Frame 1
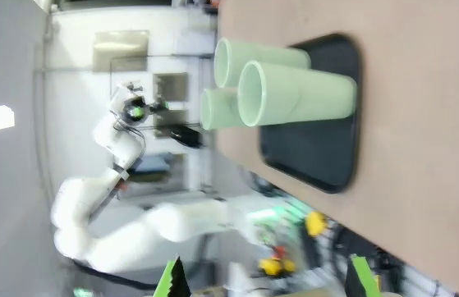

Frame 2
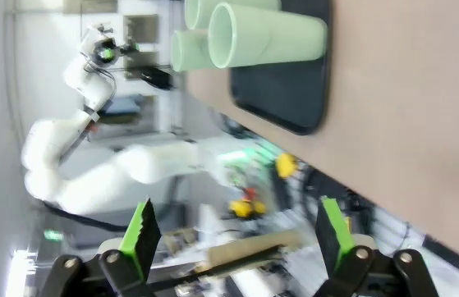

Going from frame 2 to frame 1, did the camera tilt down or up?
up

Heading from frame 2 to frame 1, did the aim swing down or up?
up

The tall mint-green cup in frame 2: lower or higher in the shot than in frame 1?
higher

